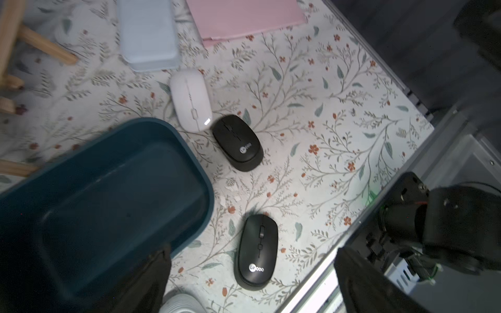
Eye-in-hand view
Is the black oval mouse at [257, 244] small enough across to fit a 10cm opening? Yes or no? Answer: yes
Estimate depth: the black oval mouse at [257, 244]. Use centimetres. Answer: ~25.0cm
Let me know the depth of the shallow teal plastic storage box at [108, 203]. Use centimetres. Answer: ~25.6cm
